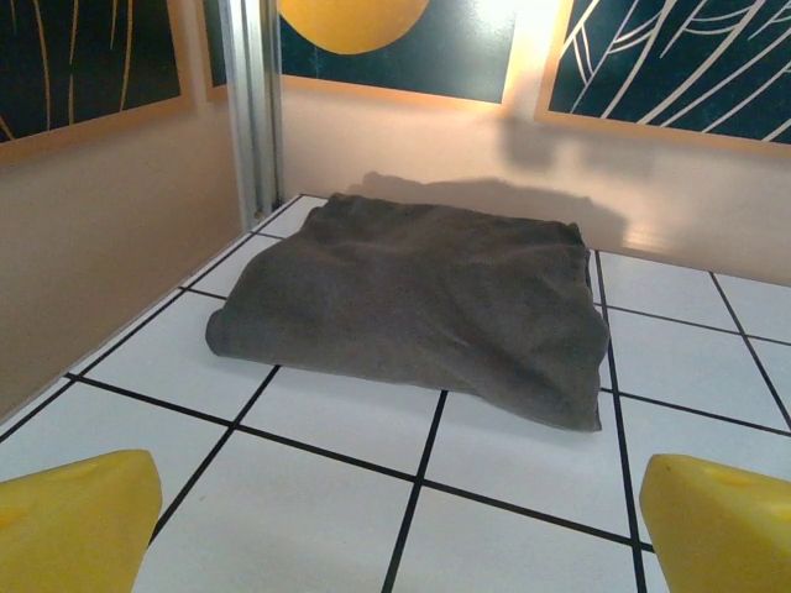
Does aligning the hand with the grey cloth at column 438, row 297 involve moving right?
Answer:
Yes.
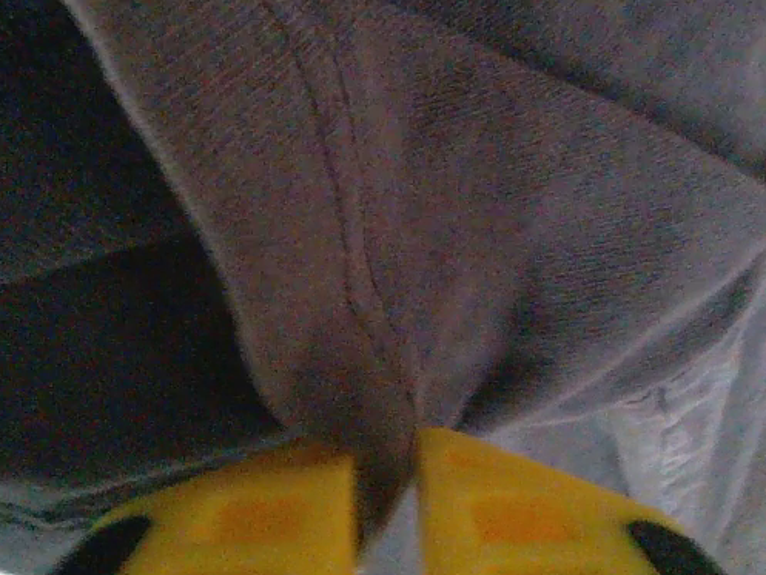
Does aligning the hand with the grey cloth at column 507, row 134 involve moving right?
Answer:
Yes.
